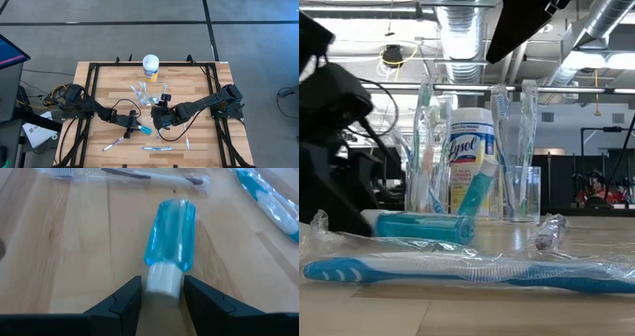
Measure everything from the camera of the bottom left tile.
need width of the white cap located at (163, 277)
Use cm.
I'd say 2.1 centimetres.
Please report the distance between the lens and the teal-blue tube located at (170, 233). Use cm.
It's 11.0 centimetres away.
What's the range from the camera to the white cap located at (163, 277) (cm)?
9.1 centimetres, roughly.
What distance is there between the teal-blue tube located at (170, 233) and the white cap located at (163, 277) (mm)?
Just about 36 millimetres.
